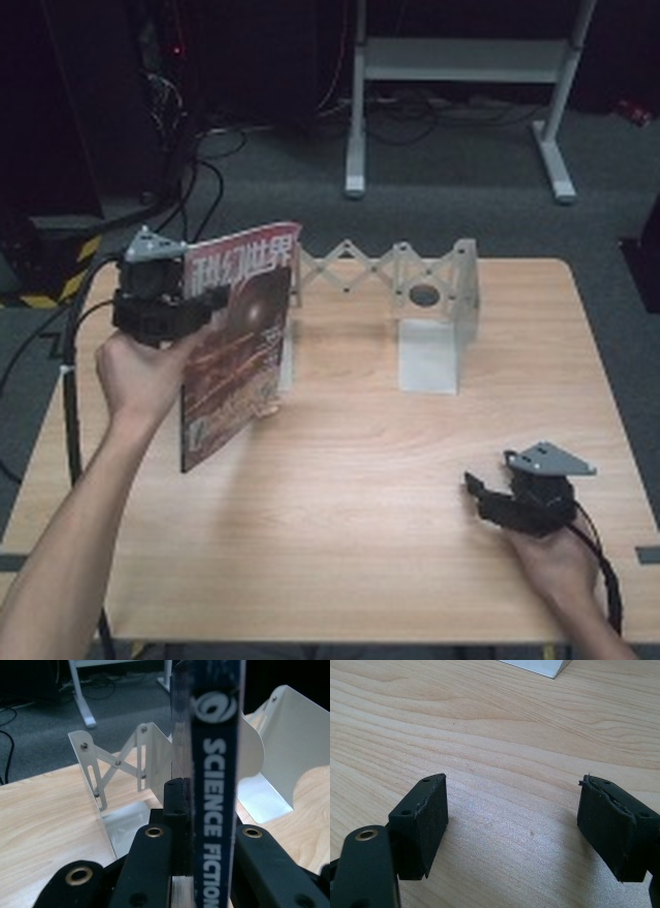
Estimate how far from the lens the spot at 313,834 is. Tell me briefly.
Measured from the camera, the spot at 313,834 is 14.9 inches away.

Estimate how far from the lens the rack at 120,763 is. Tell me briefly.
Measured from the camera, the rack at 120,763 is 12.4 inches away.

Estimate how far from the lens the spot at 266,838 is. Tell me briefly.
Measured from the camera, the spot at 266,838 is 2.8 inches away.

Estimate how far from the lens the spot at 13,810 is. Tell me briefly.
Measured from the camera, the spot at 13,810 is 14.5 inches away.

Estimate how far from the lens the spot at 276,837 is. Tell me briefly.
Measured from the camera, the spot at 276,837 is 14.6 inches away.

